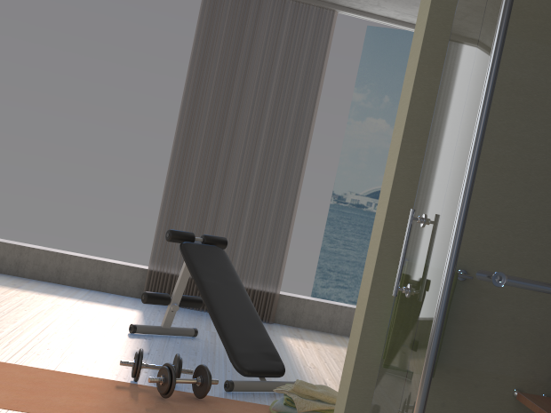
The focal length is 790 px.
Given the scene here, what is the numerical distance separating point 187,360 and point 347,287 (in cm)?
3289

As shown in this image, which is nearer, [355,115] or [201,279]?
[201,279]

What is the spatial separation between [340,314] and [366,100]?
31584 mm

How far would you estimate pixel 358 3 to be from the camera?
255 inches

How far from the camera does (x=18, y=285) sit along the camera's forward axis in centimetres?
631

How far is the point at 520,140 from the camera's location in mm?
2237

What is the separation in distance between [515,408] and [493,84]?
951 millimetres

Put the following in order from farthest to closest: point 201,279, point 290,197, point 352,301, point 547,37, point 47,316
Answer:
point 352,301
point 290,197
point 47,316
point 201,279
point 547,37

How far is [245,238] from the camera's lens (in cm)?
673

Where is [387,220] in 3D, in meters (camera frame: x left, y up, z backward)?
(-0.44, -0.06, -3.08)

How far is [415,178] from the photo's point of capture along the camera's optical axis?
308cm

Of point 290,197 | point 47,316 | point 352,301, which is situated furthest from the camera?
point 352,301

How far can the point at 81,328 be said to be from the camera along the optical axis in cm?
522

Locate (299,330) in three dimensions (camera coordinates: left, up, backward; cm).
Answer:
(-20, -106, -671)

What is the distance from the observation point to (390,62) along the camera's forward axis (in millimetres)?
37273

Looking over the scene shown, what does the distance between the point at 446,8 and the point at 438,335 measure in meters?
1.43

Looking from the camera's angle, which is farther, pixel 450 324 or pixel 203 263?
pixel 203 263

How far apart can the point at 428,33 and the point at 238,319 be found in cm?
231

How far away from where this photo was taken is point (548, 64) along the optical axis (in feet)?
7.33

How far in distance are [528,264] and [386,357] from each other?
686 mm

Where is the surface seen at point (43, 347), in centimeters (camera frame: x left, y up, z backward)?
(130, -80, -453)

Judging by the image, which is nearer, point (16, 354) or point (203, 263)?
point (16, 354)

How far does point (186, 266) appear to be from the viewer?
209 inches
